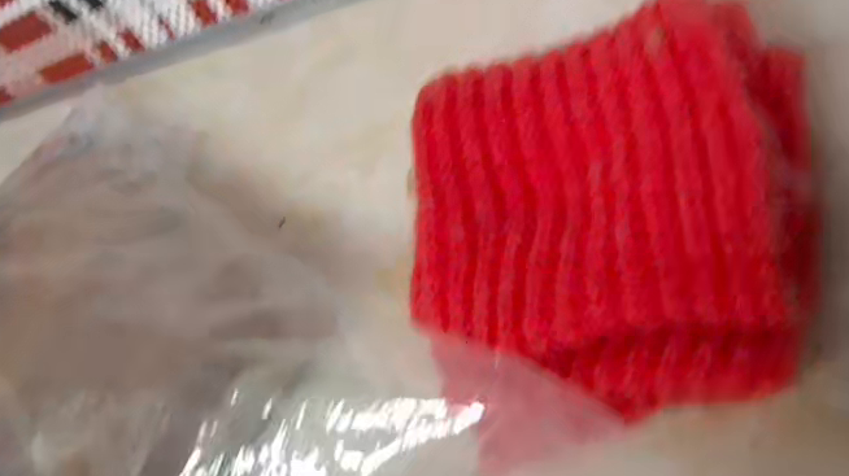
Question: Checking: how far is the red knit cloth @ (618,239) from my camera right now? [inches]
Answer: 9.6in

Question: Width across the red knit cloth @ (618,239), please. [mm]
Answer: 117mm

